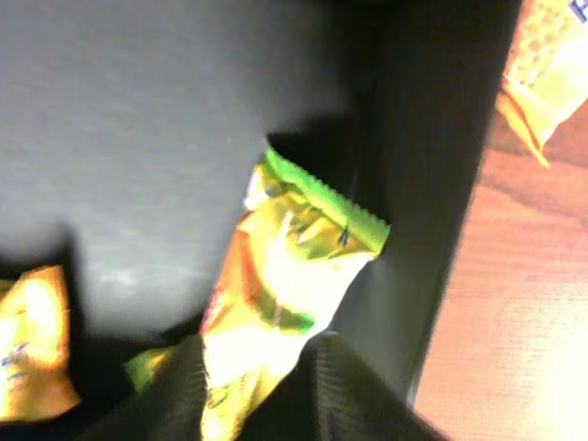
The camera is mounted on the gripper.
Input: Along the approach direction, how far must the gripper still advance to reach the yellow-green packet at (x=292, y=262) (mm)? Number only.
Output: 38
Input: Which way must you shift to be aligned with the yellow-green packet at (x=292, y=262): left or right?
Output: right
